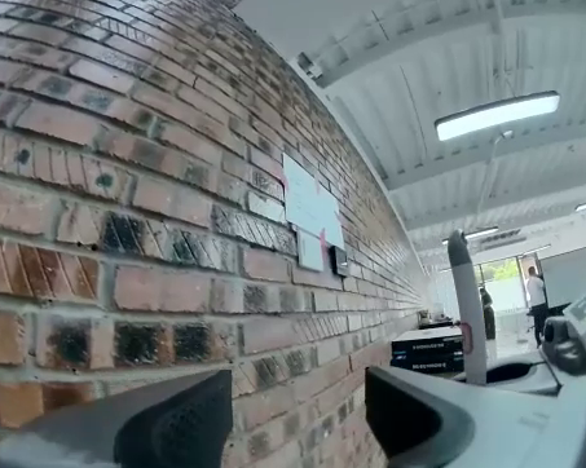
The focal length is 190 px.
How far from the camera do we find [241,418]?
195mm

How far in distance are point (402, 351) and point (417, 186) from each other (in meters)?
2.492

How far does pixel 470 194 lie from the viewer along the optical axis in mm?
2561

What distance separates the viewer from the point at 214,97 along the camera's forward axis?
383 mm

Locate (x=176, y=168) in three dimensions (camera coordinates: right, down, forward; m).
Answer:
(-0.170, -0.102, 0.267)

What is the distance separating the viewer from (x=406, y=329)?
4.038ft

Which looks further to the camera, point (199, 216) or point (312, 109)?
point (312, 109)

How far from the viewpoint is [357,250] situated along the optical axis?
756mm

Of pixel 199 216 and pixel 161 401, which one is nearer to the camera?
pixel 161 401

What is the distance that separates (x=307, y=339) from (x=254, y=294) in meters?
0.163

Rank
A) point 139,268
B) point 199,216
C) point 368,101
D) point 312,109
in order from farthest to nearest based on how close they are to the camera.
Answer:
point 368,101, point 312,109, point 199,216, point 139,268

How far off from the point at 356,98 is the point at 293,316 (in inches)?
71.92

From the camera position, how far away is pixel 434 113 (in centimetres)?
151.3

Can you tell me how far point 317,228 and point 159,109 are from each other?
434 millimetres

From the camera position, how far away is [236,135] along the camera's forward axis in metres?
0.399

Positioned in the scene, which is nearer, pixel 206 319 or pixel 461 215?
pixel 206 319

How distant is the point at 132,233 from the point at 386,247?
1.344 meters

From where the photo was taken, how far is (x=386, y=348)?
0.743m

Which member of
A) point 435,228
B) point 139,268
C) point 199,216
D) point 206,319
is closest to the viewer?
point 139,268

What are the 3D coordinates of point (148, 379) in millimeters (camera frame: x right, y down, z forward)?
(-158, 147, 143)

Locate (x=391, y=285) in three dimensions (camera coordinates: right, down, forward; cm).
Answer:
(60.6, 29.8, 109.3)

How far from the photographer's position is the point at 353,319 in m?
0.553

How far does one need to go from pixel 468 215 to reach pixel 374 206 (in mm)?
2813
